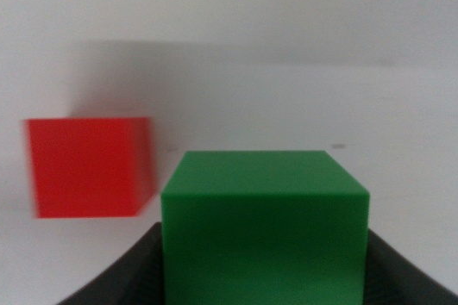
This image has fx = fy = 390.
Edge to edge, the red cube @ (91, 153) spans 1.8 inches.
